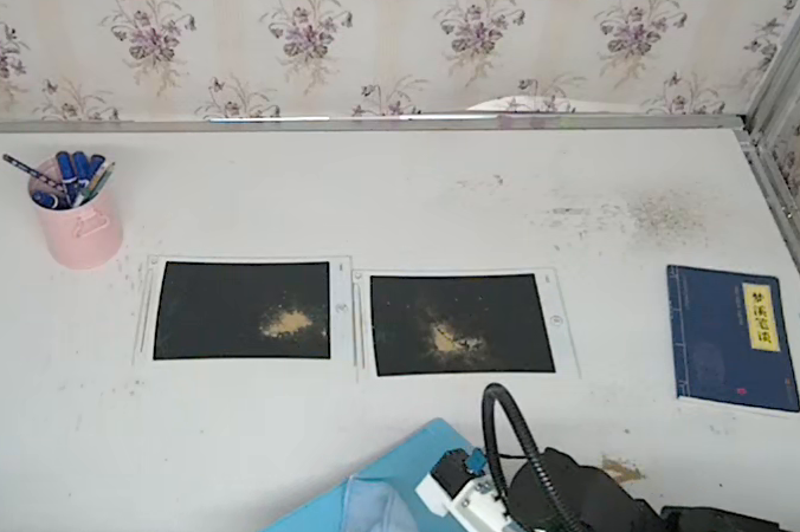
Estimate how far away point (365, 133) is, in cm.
125.1
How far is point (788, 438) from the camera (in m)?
0.939
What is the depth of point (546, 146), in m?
1.255
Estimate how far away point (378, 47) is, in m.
1.199
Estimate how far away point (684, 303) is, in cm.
103.6
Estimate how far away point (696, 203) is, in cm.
115.3
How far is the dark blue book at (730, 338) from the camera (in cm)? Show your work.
Endpoints: (672, 338), (789, 338)
Real size ≈ 13.5 cm
Size in pixels = 789 − 672 = 117 px
Focal length ≈ 860 px
Depth = focal length × real size / size in pixels = 860 × 13.5 / 117 = 99.2 cm
